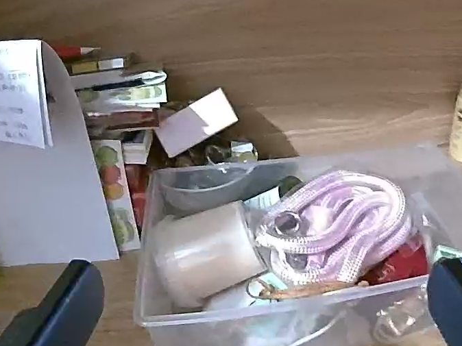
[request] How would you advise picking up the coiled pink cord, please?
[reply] Gently, gathering its loops together.
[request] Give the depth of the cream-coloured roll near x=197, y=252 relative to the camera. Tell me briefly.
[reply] The cream-coloured roll near x=197, y=252 is at a depth of 262 millimetres.
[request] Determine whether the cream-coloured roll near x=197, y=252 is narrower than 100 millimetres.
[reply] Yes
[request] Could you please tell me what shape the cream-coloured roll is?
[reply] It is a cylinder.
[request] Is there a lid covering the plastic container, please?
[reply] No, it is open.
